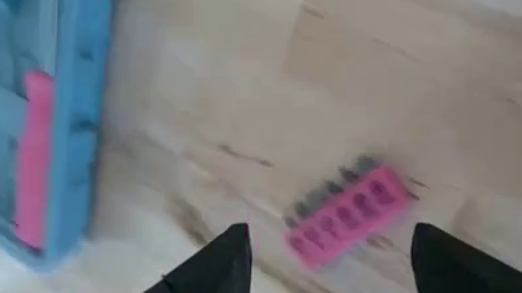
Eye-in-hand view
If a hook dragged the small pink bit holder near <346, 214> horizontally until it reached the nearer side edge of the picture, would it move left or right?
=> right
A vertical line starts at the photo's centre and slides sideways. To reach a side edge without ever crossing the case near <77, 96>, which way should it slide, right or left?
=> right
